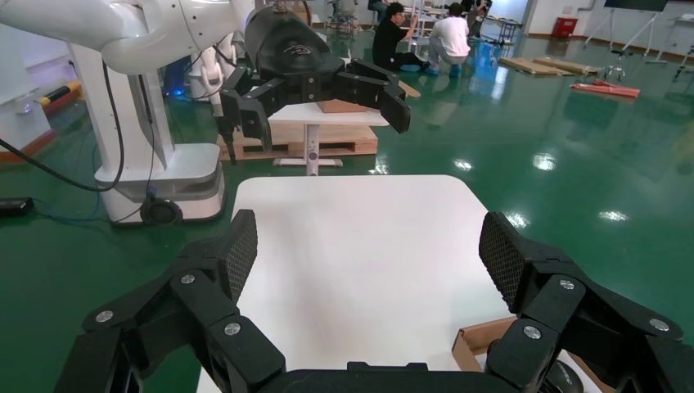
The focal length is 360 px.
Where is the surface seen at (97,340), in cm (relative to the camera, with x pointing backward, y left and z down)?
(-7.8, 5.6, 3.1)

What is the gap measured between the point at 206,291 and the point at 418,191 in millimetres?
776

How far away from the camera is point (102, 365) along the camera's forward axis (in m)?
0.073

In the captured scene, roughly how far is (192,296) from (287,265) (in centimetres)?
55.5

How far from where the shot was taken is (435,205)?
795 millimetres

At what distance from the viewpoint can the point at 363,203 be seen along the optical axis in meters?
0.800

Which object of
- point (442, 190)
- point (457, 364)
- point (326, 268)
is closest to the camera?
point (457, 364)

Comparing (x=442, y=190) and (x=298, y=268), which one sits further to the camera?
(x=442, y=190)

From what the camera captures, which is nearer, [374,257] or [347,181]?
[374,257]

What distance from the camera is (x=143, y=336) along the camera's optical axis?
90mm

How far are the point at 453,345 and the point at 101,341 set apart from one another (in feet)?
1.639

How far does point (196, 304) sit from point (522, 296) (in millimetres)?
103

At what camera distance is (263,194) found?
0.832 metres

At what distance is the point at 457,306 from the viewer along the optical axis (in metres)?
0.569

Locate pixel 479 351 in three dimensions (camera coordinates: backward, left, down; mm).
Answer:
(-495, -182, 211)

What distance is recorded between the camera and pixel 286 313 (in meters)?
0.550

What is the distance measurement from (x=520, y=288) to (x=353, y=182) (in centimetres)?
75.8

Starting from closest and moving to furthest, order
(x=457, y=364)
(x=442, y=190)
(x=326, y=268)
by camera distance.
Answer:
1. (x=457, y=364)
2. (x=326, y=268)
3. (x=442, y=190)

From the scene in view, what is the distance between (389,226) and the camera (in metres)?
0.732

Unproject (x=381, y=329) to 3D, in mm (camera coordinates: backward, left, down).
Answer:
(-532, -49, 192)

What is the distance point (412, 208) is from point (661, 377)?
71.2 cm

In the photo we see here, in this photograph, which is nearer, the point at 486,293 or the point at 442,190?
the point at 486,293

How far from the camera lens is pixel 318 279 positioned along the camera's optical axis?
0.610 meters
